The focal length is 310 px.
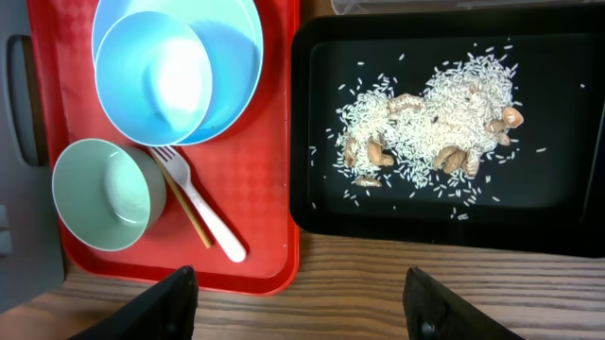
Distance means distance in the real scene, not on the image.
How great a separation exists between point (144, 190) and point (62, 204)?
8.1 centimetres

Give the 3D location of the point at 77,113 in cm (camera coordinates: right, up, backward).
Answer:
(-26.0, 6.5, -35.5)

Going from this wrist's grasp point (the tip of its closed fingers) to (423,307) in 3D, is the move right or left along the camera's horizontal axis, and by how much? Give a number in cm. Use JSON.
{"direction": "right", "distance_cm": 3.2}

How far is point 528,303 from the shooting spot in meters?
0.293

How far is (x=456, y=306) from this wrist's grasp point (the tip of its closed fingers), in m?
0.045

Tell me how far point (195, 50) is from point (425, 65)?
0.734 feet

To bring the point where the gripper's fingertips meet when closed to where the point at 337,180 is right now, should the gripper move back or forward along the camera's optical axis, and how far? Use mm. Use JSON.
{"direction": "forward", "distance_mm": 211}

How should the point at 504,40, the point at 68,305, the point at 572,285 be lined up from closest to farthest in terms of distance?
1. the point at 504,40
2. the point at 572,285
3. the point at 68,305

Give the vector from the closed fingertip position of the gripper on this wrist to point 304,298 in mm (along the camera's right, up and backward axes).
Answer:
(6, -109, -244)

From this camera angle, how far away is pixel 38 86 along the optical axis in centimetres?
35.0

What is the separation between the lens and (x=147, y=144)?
28.8cm

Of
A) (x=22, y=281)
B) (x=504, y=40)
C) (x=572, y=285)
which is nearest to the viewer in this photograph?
(x=504, y=40)

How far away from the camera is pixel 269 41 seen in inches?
11.66

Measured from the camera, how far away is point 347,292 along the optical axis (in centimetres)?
32.8

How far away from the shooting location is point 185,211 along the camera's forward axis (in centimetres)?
34.1

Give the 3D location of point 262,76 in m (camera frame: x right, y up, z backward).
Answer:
(-0.037, 0.092, -0.303)

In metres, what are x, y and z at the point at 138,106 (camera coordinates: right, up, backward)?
(-0.167, 0.065, -0.316)

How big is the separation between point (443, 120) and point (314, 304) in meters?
0.233

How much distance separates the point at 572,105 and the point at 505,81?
5.7 cm

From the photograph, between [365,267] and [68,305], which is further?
[68,305]

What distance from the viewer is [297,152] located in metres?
0.284

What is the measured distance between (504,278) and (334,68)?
0.260 m

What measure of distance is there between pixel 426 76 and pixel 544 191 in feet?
0.483

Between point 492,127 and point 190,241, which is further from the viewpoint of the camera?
point 190,241

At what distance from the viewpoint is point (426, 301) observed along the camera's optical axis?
78 mm

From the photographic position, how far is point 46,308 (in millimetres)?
424

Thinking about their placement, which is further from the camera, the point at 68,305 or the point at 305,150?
the point at 68,305
